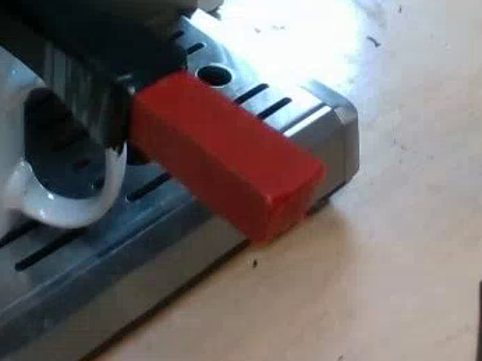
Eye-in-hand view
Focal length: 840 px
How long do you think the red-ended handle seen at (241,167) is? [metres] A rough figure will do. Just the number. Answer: 0.05
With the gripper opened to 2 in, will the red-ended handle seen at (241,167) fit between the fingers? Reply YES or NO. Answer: YES.
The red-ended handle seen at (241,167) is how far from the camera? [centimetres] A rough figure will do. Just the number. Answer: 19
